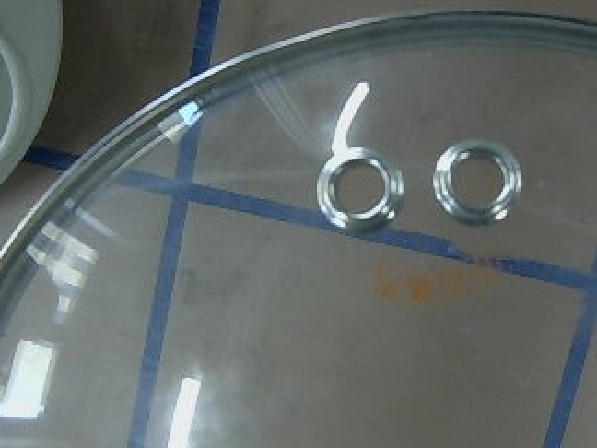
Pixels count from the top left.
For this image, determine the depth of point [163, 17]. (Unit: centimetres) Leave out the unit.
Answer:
47.9
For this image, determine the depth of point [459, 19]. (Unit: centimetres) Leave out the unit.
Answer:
23.9
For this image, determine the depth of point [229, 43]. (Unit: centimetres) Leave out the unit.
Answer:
47.4
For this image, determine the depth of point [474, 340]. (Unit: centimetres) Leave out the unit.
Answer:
44.8
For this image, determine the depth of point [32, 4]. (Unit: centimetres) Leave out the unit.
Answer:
42.3
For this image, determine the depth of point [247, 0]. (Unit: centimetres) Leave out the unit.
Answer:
46.9
